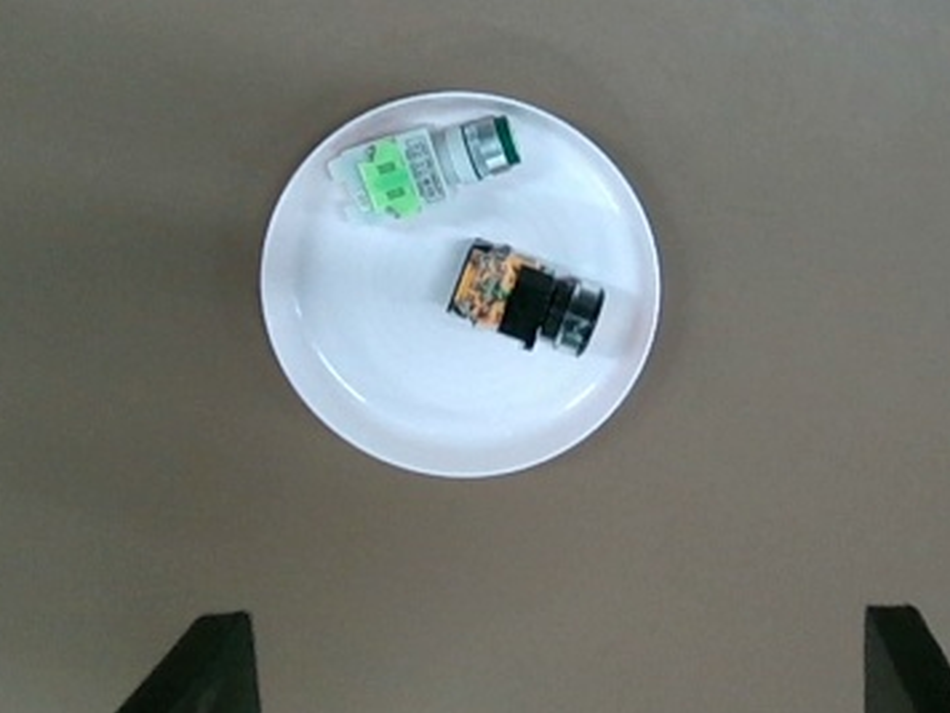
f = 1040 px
Question: Tell me the distance between the camera and the plate at (441,396).
Answer: about 50.7 centimeters

Question: Is the plate at (441,396) on the left or right of the gripper as seen in the photo?
Answer: left

